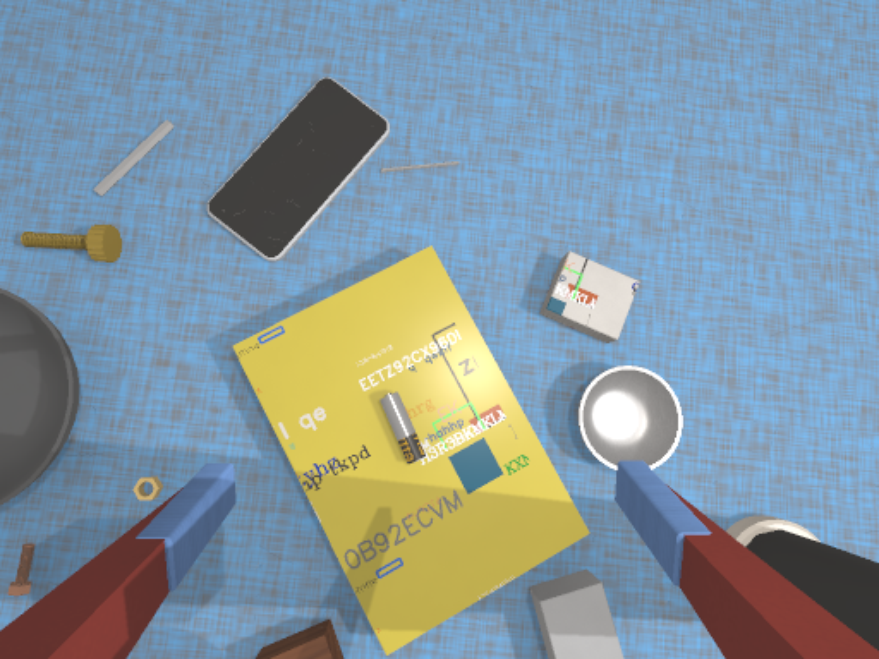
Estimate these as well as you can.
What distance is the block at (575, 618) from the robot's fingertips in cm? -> about 33.5 cm
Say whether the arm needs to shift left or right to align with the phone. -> left
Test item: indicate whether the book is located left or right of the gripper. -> left
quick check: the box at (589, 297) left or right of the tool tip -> right
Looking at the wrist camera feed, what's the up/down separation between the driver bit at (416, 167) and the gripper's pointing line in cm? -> 10.5 cm up
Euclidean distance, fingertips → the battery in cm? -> about 26.9 cm
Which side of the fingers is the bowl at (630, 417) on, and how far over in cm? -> 16.4 cm right
